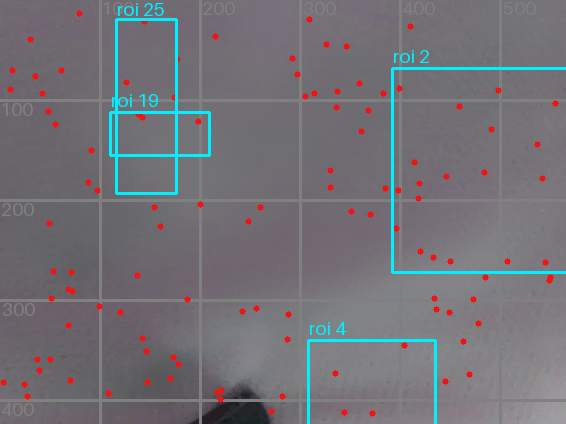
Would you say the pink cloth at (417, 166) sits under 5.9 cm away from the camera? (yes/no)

No

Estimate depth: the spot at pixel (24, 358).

The spot at pixel (24, 358) sits about 13.9 cm away.

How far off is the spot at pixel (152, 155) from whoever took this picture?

Looks like 12.5 cm.

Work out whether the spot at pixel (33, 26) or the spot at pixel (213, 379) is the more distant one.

It would be the spot at pixel (213, 379).

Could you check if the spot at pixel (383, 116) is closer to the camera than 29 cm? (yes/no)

Yes

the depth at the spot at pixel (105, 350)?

I'd say 14.0 cm.

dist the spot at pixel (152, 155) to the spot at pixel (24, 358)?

It's about 3.7 cm.

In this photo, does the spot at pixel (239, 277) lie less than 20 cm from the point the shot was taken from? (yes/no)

Yes

